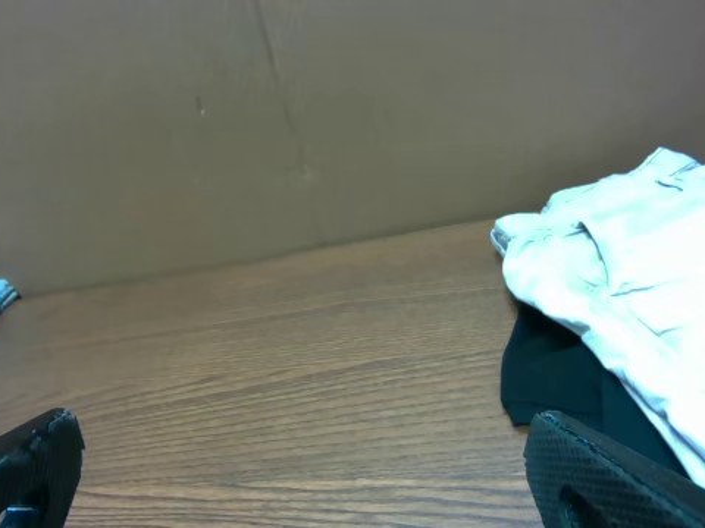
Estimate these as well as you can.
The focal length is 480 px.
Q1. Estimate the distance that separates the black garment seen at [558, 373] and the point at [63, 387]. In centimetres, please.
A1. 46.9 cm

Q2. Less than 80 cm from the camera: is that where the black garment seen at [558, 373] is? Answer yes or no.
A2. yes

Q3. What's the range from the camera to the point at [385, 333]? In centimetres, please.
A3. 44.5 cm

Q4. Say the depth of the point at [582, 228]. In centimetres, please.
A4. 45.5 cm

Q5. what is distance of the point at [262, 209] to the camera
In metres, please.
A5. 0.627 m

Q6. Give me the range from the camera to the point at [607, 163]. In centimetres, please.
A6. 58.1 cm

